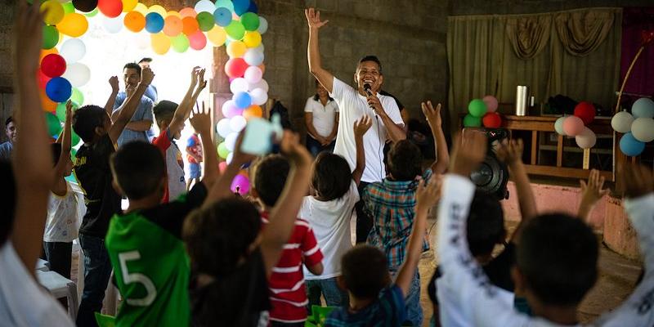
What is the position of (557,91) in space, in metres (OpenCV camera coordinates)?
(3.41, -1.06, 8.84)

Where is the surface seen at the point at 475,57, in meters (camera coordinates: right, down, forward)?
(2.33, -1.66, 9.38)

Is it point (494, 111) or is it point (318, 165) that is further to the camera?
point (494, 111)

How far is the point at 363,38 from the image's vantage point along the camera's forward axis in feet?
26.3

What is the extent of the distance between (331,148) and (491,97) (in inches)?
100

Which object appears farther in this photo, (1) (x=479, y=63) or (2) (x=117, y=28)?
(1) (x=479, y=63)

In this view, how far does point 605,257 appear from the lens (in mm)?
4734

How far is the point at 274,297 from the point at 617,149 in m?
4.90

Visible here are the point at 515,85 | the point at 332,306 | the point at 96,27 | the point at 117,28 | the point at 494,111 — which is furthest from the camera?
the point at 515,85

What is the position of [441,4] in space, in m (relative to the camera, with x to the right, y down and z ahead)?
(1.79, -2.48, 9.34)

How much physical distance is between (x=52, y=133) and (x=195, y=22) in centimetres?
157

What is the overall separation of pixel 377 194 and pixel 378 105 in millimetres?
860

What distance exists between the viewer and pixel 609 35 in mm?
8422

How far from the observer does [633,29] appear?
8.25 metres

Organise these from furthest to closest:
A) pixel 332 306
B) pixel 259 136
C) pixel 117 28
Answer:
pixel 117 28 → pixel 332 306 → pixel 259 136

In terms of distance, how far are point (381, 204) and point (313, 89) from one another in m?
5.09

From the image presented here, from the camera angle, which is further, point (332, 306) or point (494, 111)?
point (494, 111)

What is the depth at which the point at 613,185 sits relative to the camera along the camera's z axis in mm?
6125

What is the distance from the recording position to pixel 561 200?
616 centimetres

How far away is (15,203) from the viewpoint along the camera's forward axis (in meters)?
1.16

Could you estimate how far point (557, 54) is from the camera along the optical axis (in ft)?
28.9

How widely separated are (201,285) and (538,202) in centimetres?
561

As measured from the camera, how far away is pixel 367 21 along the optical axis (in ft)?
26.5
